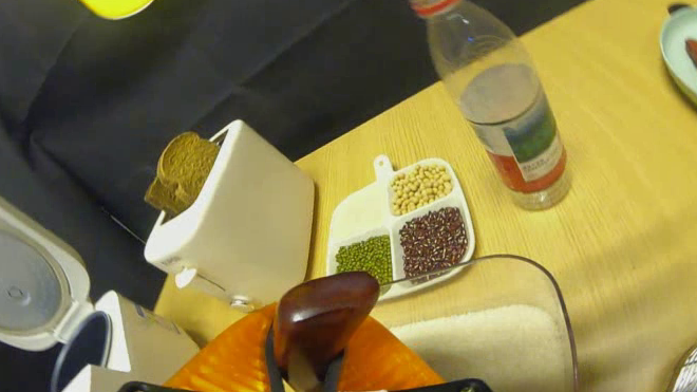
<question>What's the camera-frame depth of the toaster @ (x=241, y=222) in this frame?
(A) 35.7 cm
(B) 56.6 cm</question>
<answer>(A) 35.7 cm</answer>
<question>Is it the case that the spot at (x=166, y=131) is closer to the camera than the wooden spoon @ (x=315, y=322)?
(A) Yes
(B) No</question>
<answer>(B) No</answer>
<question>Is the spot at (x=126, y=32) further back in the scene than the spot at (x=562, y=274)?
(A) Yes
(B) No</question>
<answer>(A) Yes</answer>
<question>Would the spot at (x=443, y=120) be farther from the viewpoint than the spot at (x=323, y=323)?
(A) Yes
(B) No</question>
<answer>(A) Yes</answer>
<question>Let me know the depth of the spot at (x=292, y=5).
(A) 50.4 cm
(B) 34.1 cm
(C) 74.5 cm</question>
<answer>(A) 50.4 cm</answer>
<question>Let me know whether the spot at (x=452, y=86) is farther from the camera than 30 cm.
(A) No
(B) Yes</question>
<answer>(A) No</answer>
